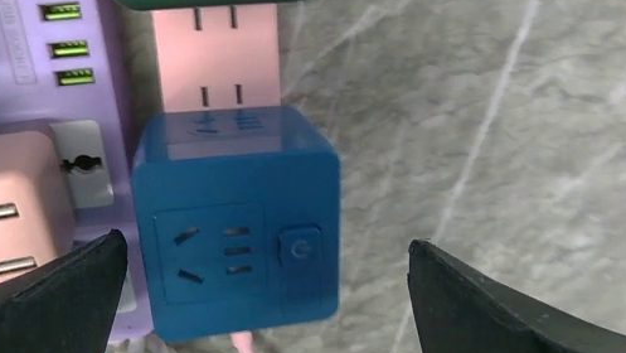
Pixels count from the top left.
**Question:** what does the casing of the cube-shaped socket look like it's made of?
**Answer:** smooth, hard plastic

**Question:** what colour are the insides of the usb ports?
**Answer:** the insides of the usb ports are bright green.

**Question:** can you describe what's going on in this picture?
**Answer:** a gripper with two dark fingers is open above a blue cube-shaped power socket resting on a grey, marbled surface. to the left are a purple piece with usb ports and a pink block with slots, and another flat pink piece with slots sits just above the cube.

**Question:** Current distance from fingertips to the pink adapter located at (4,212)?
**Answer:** 74 mm

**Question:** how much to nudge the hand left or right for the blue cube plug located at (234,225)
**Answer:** Left by 9 mm

